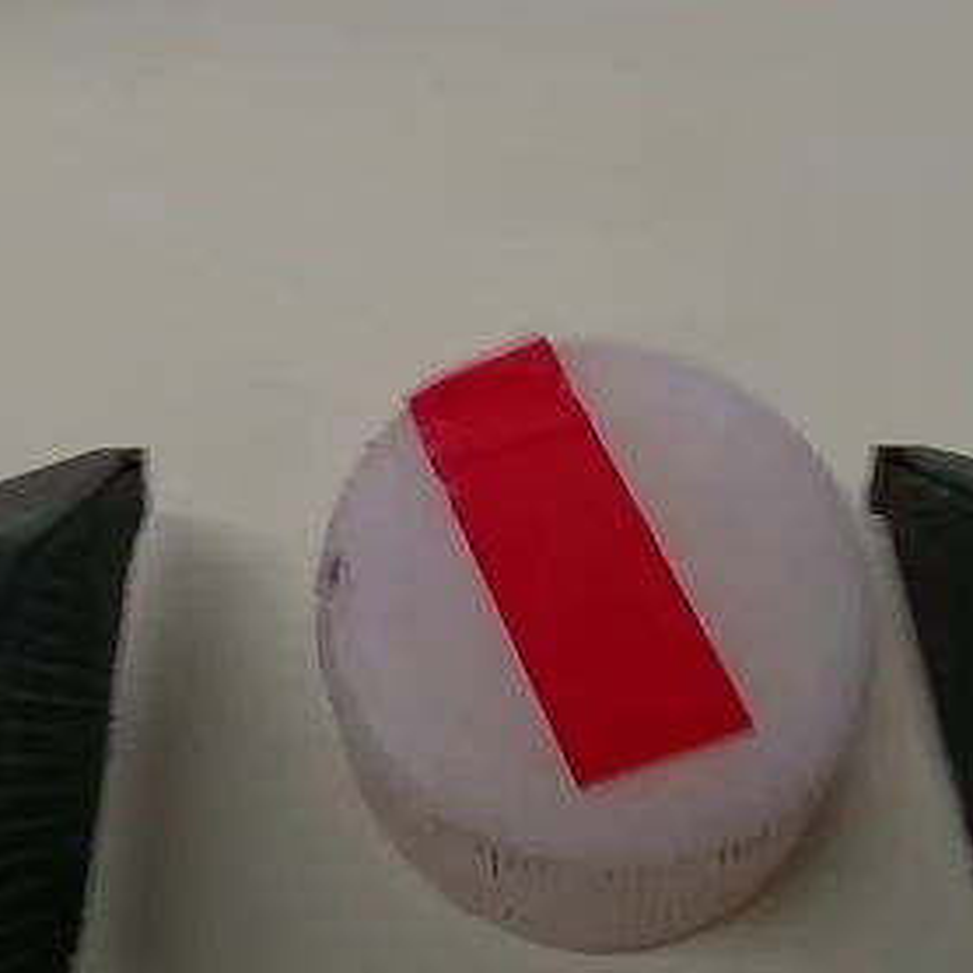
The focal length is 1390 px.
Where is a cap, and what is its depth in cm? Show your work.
Location: (600, 631)
Edge pixels: (454, 899), (716, 377)
Size in pixels = sqrt((716 - 454)^2 + (899 - 377)^2) = 584 px
Real size: about 3.9 cm
Depth = focal length * real size / size in pixels = 1390 * 3.9 / 584 = 9.3 cm
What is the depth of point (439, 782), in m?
0.083
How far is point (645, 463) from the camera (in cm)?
9.0
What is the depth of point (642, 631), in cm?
8.5
